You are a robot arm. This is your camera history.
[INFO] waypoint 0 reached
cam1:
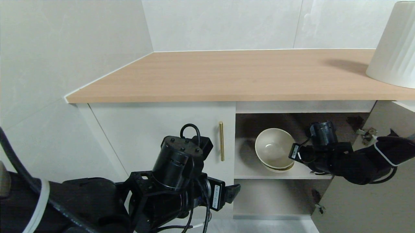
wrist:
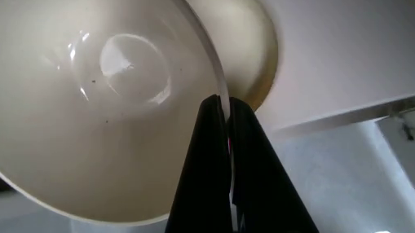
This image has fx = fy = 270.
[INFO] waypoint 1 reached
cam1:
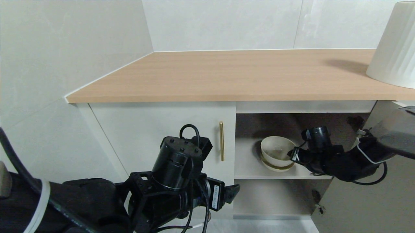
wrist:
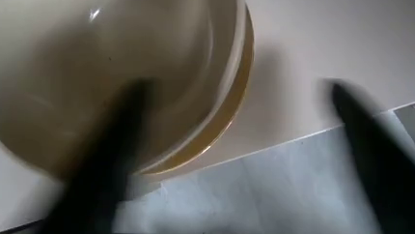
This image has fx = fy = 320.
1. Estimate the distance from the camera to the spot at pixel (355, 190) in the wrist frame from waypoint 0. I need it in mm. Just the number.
550
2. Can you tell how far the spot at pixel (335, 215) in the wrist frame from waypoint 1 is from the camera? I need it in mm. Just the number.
549
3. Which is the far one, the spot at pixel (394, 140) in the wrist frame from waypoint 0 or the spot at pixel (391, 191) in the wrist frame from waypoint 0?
spot at pixel (391, 191) in the wrist frame from waypoint 0
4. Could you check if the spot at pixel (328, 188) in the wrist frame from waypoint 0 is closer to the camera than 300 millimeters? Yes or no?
No.
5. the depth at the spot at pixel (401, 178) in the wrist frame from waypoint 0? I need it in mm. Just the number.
523
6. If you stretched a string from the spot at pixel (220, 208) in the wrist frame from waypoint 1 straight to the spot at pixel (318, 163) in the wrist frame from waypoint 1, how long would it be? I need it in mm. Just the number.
201
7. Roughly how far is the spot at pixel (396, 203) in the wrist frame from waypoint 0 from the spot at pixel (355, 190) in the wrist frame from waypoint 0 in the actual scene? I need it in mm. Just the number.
73
